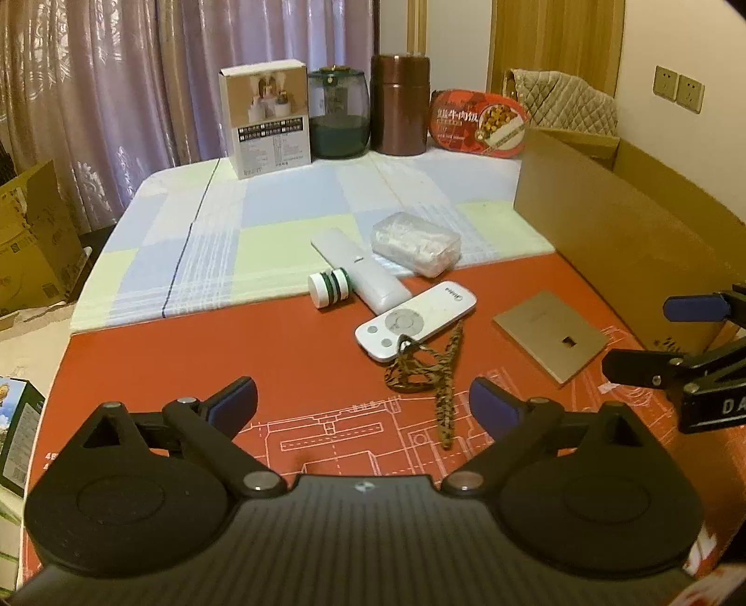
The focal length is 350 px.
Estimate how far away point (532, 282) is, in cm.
34.3
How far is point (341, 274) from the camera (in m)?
0.31
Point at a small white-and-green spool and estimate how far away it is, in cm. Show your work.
Location: (329, 288)
Edges: (310, 295), (349, 280)
Size in the image = sqrt((349 - 310)**2 + (295 - 280)**2) = 42 px
Actual size ~ 3.7 cm
Distance = focal length * actual size / size in the image = 350 * 3.7 / 42 = 30.8 cm
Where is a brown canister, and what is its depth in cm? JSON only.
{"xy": [400, 105], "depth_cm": 54.7}
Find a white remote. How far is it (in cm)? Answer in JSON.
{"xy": [415, 320], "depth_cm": 28.4}
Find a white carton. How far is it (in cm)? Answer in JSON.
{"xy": [271, 119], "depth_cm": 49.0}
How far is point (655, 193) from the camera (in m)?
0.37
